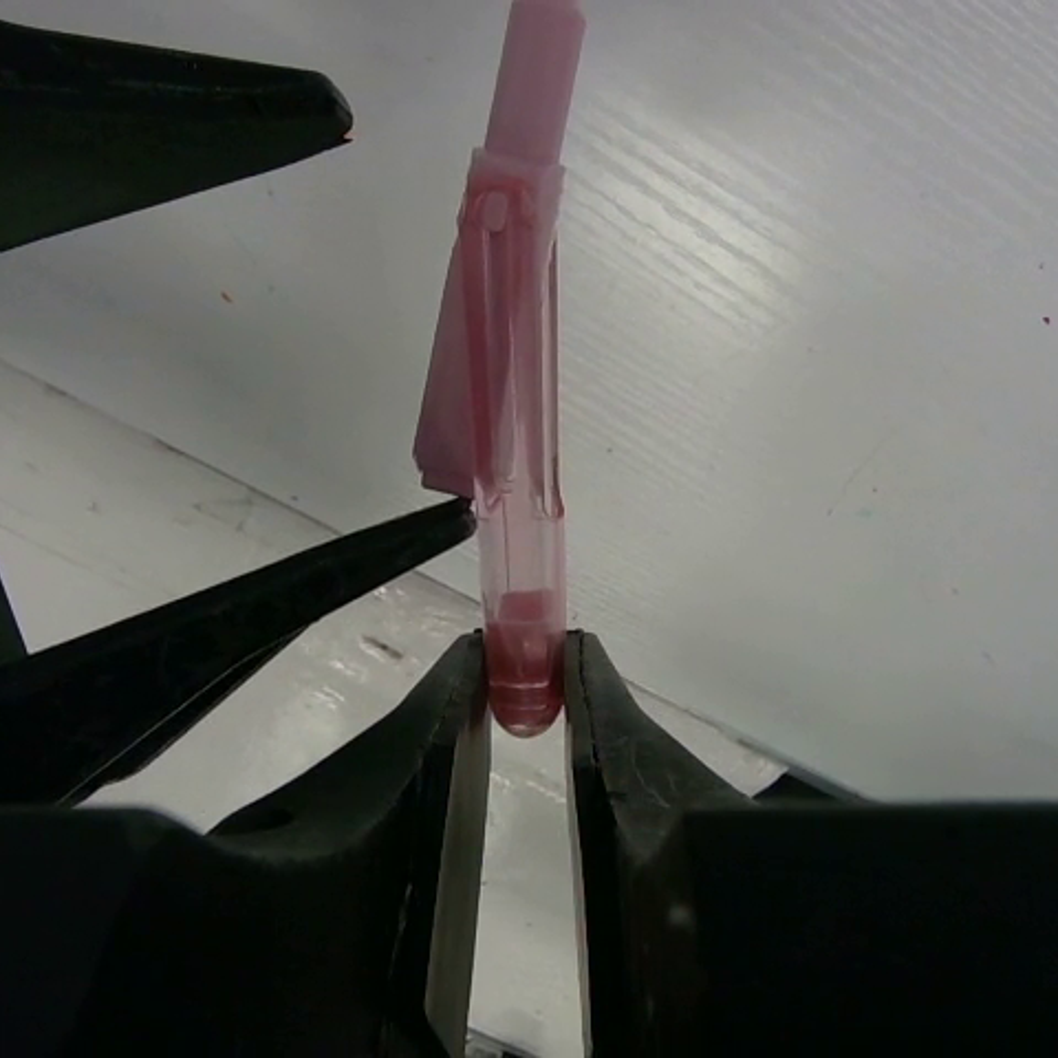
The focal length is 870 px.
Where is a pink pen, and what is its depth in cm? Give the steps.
Pixel: (483, 446)
Opposite edges: (431, 364), (556, 368)
Size in pixels = sqrt((556 - 431)^2 + (368 - 364)^2) = 125 px
Actual size ≈ 1.9 cm
Depth = focal length * actual size / size in pixels = 870 * 1.9 / 125 = 13.2 cm
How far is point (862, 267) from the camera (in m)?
0.218
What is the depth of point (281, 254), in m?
0.247
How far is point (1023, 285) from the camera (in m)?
0.212
